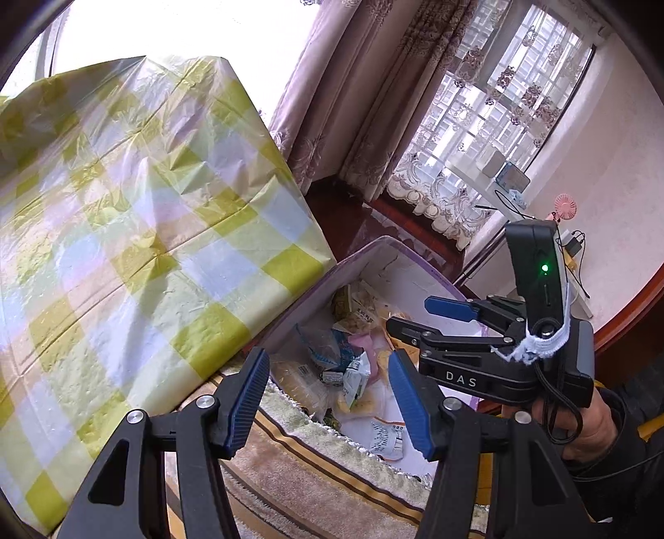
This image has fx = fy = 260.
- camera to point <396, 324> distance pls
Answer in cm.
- 20.2 centimetres
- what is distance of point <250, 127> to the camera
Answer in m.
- 0.259 metres
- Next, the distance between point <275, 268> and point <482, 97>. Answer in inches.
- 67.1 inches
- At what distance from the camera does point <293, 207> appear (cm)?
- 28.0 centimetres
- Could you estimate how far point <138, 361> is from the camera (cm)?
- 14.4 centimetres
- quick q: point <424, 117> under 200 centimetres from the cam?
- Yes
